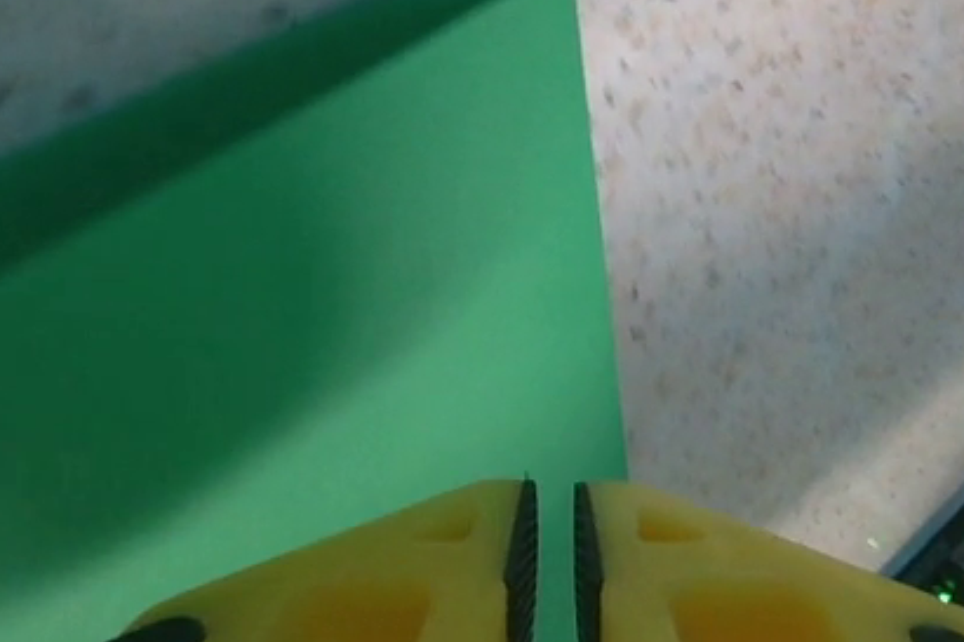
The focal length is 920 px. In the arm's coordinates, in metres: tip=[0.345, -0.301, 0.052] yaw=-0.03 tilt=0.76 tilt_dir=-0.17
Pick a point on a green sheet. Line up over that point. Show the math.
Green sheet: pixel (278, 304)
Where the gripper would land: (400, 384)
Gap right in the image ≈ -0.014 m
Gap up in the image ≈ 0.021 m
Image right, in the arm's axes = (cos(yaw), sin(yaw)) = (cos(-0.03), sin(-0.03)) = (1.000, -0.030)
Image up, in the arm's axes = (-sin(yaw), cos(yaw)) = (0.030, 1.000)
Move = gap right × image right + gap up × image up = -0.014 × (1.000, -0.030) + 0.021 × (0.030, 1.000) = (-0.013, 0.021) m
Target = tip + move = (0.345, -0.301) + (-0.013, 0.021) = (0.332, -0.280) m
Distance to move = √((-0.013)² + 0.021²) = 0.025 m
Lined up already (within 0.02 m)? 0.025 ≥ 0.02, so no
